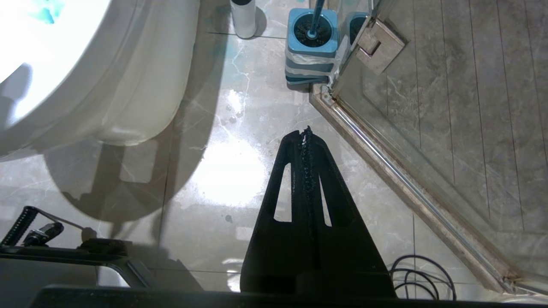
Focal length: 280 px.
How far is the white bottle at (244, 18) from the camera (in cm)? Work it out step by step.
Real size ≈ 5.4 cm
Edge pixels: (232, 19), (255, 18)
Apparent size = √((255 - 232)² + (19 - 18)²) = 23 px
Depth = focal length · real size / apparent size = 280 · 5.4 / 23 = 65.7 cm
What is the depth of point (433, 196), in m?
0.62
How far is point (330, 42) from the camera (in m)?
0.56
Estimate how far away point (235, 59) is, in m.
0.72
